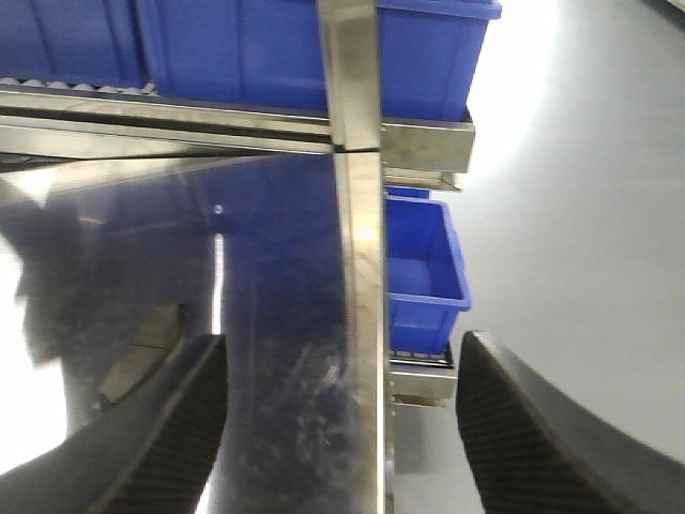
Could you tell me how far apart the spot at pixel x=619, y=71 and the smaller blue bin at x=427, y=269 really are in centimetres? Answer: Around 195.8 cm.
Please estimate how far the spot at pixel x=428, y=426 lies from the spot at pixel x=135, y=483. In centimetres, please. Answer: Straight line: 125.8 cm.
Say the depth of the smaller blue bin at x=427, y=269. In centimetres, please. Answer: I'd say 142.7 cm.
